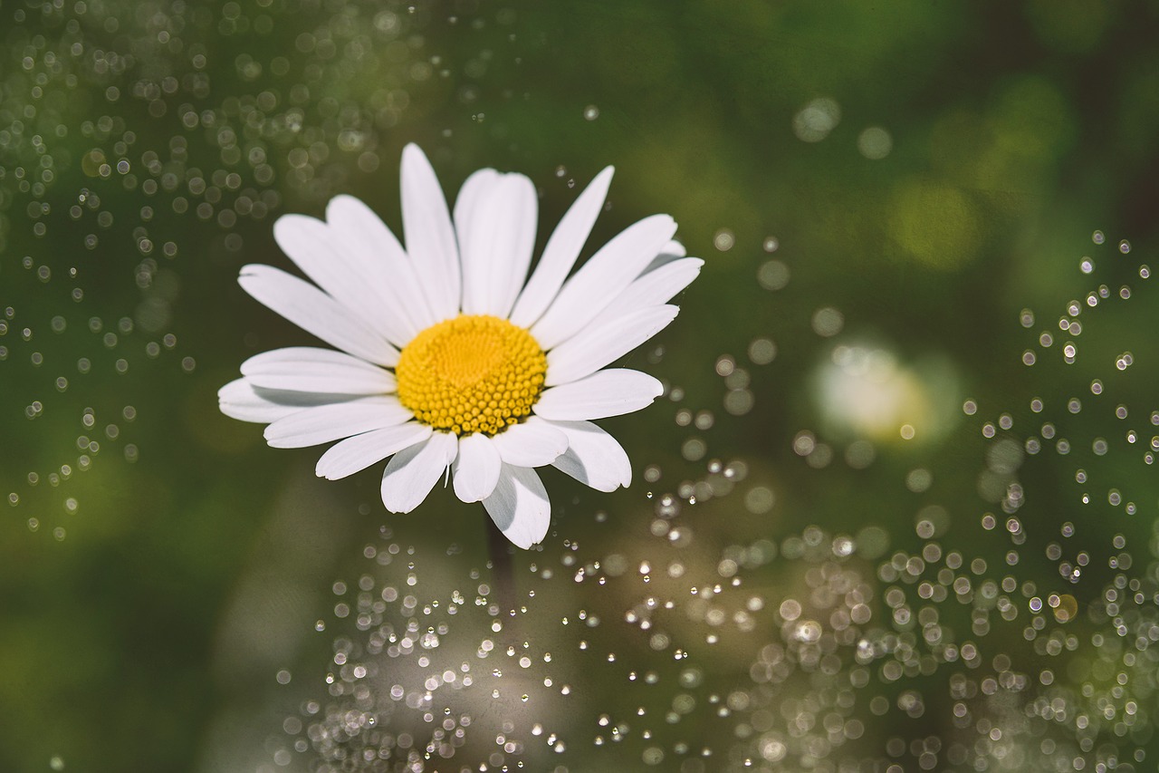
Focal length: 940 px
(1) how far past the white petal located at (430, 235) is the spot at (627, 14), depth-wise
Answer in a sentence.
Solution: The spot at (627, 14) sits 2.5 cm further back.
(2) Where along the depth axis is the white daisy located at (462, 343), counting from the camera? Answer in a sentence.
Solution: That's 8.8 cm.
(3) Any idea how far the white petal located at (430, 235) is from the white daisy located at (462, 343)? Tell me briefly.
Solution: Estimated: 1.3 cm.
